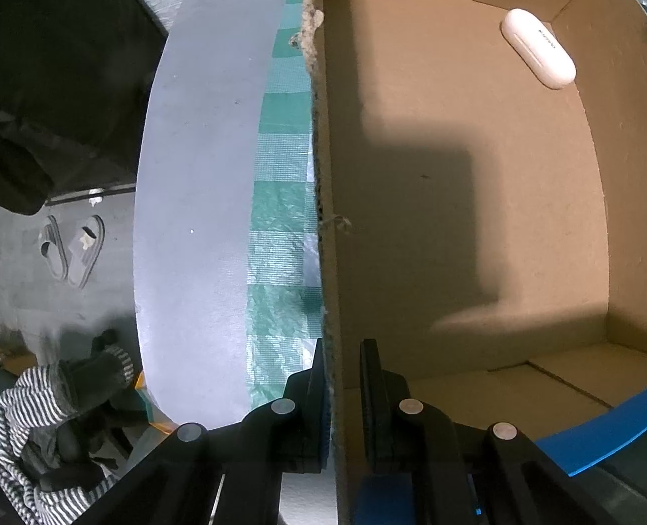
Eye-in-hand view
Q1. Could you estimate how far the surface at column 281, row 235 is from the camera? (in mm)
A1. 172 mm

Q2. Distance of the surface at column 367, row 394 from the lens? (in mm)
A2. 87 mm

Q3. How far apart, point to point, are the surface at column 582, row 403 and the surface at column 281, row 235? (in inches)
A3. 7.5 in

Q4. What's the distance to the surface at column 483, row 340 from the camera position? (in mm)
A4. 167 mm

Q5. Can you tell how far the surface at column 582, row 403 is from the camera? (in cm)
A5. 10.0 cm

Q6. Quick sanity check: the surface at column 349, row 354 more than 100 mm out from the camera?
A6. yes

